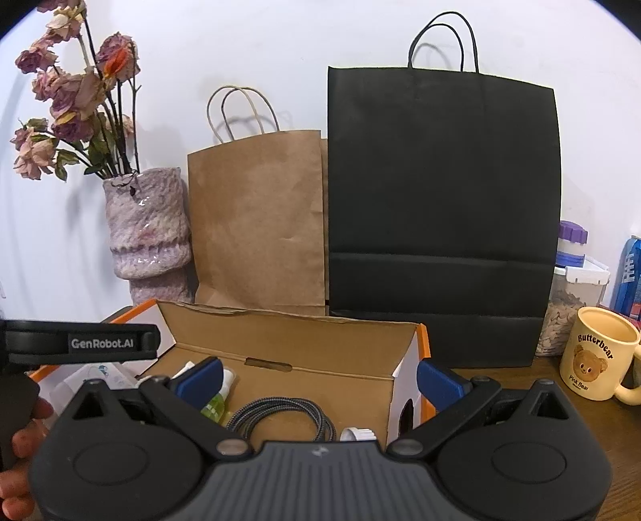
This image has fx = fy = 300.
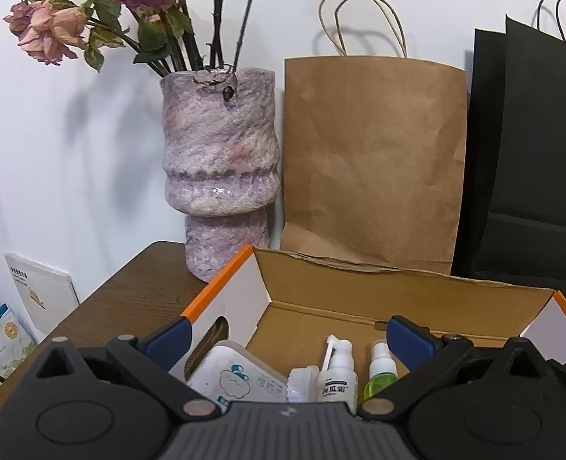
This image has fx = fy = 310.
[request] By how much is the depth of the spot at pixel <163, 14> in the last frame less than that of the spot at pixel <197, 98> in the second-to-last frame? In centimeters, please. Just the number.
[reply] 16.9
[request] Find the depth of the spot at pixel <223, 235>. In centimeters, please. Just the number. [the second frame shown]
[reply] 33.6
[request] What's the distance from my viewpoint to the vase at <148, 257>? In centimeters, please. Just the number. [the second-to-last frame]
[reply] 36.0
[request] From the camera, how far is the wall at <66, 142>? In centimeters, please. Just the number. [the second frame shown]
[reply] 48.1
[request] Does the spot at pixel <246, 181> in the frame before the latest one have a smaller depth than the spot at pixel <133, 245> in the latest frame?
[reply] Yes
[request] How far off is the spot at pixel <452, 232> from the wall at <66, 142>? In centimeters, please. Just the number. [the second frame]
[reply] 66.9
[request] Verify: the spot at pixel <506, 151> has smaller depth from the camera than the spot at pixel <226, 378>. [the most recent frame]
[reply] No
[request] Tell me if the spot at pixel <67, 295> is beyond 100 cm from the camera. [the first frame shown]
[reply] No
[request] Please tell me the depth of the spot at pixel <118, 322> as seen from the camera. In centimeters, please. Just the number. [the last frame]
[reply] 28.9
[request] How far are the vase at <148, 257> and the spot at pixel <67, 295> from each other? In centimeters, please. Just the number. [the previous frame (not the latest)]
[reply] 55.0
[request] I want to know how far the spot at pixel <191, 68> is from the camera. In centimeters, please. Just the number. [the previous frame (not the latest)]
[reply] 35.8
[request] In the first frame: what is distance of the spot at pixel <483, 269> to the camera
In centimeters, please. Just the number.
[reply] 28.0
